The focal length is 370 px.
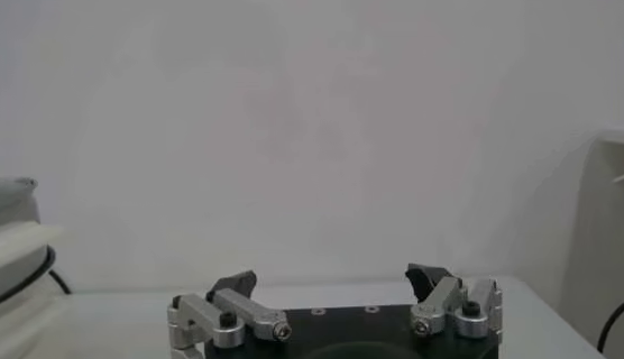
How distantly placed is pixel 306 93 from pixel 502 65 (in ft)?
0.87

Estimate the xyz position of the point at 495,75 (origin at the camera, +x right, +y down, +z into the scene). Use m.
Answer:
(0.247, -0.140, 0.499)

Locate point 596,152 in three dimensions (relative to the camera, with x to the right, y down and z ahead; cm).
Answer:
(39.7, -3.8, 51.1)

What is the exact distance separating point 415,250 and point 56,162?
1.887ft

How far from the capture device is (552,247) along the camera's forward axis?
1.795 ft

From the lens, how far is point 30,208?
31.3cm

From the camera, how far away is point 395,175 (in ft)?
1.77

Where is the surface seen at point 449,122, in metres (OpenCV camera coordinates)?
(0.192, -0.079, 0.517)

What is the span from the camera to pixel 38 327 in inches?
10.89

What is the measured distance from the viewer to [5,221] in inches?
11.07

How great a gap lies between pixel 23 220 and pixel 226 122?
0.29 meters

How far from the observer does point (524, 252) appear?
0.55 metres

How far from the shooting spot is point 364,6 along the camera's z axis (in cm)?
48.9

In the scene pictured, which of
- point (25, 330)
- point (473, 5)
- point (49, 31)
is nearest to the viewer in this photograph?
point (25, 330)

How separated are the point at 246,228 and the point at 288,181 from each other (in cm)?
10.2

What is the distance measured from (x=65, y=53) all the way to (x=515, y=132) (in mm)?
653

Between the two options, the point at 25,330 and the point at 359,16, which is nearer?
the point at 25,330

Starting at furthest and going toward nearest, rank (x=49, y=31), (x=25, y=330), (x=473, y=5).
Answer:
(x=49, y=31) > (x=473, y=5) > (x=25, y=330)

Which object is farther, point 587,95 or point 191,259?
point 191,259

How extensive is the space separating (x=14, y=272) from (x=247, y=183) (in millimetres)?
313

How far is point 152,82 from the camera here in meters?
0.54

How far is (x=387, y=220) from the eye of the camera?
55.7cm

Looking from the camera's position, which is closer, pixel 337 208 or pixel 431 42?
pixel 431 42
